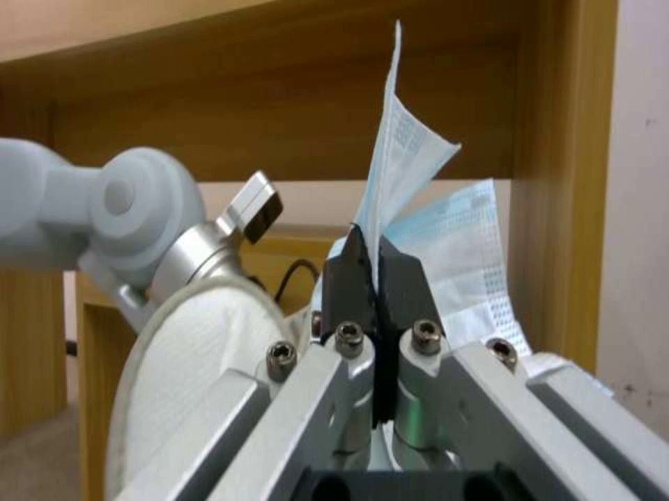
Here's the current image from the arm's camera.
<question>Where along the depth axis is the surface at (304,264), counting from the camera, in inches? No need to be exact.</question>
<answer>That's 16 inches.</answer>
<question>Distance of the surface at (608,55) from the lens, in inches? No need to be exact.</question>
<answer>Estimated at 10 inches.</answer>
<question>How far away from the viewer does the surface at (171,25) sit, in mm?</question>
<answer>That's 407 millimetres.</answer>
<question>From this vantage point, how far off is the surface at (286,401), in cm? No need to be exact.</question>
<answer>Close to 7 centimetres.</answer>
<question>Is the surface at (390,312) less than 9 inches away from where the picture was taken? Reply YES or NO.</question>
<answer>YES.</answer>
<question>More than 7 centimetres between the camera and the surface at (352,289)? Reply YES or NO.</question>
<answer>YES.</answer>
